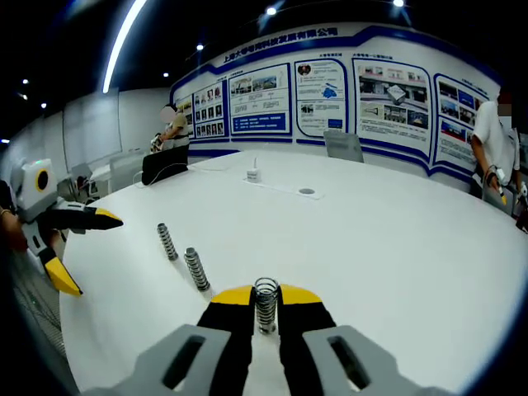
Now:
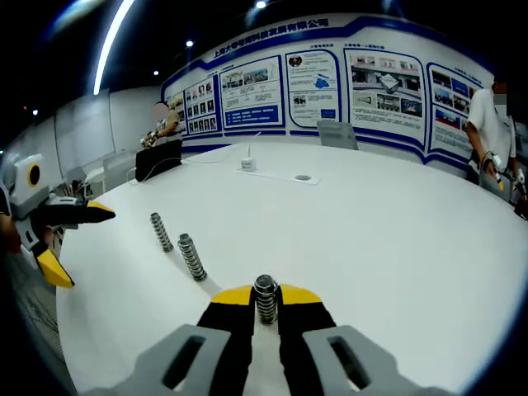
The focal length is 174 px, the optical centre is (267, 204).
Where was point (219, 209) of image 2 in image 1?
[223, 220]
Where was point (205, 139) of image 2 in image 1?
[211, 144]
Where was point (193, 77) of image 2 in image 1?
[202, 81]
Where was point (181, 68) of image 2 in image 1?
[190, 72]
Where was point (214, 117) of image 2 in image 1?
[221, 122]
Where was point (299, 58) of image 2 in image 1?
[307, 67]
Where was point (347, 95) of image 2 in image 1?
[354, 105]
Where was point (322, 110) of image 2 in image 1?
[330, 120]
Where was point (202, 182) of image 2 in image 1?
[208, 191]
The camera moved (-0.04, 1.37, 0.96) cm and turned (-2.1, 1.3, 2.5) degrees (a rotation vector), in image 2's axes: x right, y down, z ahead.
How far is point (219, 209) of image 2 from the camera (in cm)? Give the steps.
Match in image 1: (223, 220)
Lens distortion: small
With the camera's turn undone = (223, 220) rotated by (2.1, -1.3, -2.5) degrees = (220, 216)
Parallax in y = 216 - 209 = 7 px, too small to triangulate
Depth by eye ≈ 31.5 cm
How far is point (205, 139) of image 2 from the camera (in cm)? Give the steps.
Match in image 1: (211, 144)
Lens distortion: too large to triangulate
Depth by eye ≈ 320.7 cm
